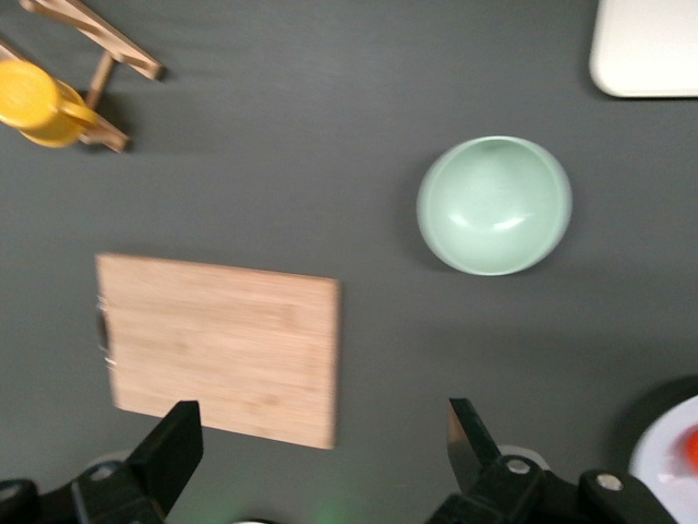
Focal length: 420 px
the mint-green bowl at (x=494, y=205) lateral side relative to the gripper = right
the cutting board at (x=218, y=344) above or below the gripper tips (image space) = above
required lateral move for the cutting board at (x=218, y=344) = left
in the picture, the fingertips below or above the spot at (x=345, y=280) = below
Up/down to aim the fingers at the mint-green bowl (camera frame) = up
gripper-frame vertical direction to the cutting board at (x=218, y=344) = down
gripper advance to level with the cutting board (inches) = 15
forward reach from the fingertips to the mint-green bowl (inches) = 11
